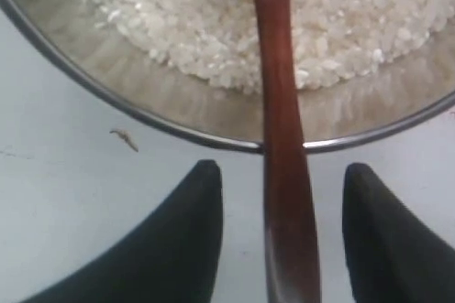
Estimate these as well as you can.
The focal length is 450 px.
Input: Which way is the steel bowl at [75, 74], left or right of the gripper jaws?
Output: left
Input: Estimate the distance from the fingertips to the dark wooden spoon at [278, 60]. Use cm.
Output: 4.2 centimeters
